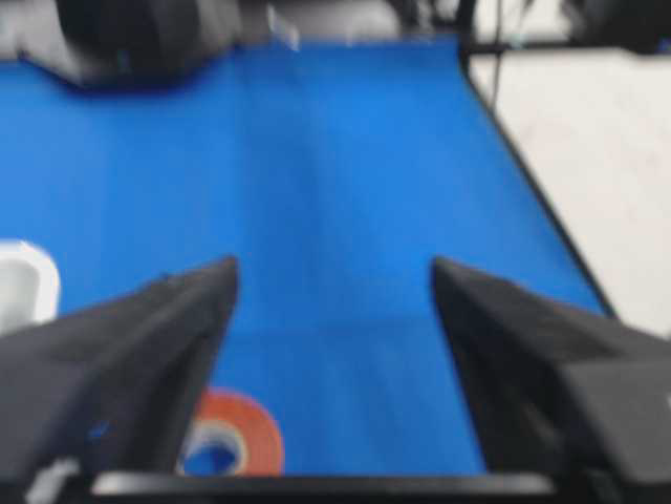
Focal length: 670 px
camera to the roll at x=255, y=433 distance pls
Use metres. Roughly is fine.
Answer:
Approximately 0.35 m
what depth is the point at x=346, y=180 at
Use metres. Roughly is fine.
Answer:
Approximately 0.52 m
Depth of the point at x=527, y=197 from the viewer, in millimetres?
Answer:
Approximately 517 mm
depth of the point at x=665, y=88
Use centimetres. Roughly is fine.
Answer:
Approximately 67 cm
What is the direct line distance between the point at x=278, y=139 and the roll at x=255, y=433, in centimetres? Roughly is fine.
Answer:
Approximately 27 cm
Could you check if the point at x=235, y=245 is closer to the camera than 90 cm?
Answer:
Yes
